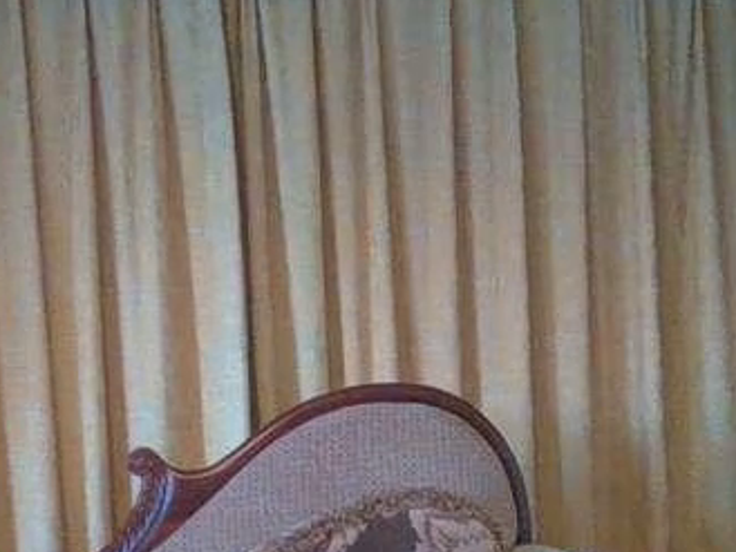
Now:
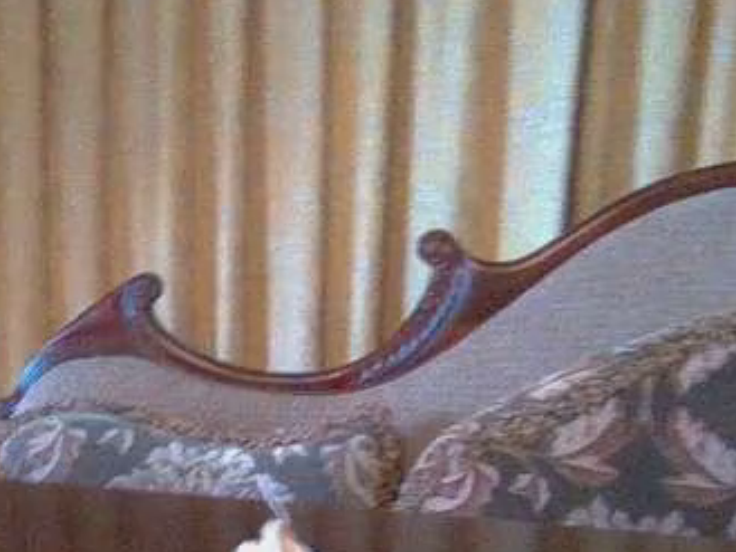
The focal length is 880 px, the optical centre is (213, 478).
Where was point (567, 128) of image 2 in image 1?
[243, 358]
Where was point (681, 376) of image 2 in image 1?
out of view
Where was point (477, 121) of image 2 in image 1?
[174, 354]
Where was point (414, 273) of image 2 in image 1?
[131, 481]
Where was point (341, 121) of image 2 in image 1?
[63, 357]
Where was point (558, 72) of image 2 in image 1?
[230, 316]
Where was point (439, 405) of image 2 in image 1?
out of view
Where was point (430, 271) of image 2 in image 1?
[140, 481]
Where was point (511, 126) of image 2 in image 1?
[200, 357]
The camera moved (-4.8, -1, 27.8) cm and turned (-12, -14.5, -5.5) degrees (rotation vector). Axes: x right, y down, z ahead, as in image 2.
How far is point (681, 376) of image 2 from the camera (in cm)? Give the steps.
Match in image 1: out of view, so can't triangulate
Depth by eye: about 123.9 cm
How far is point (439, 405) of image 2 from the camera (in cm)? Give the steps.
Match in image 1: out of view, so can't triangulate
Depth by eye: about 154.9 cm
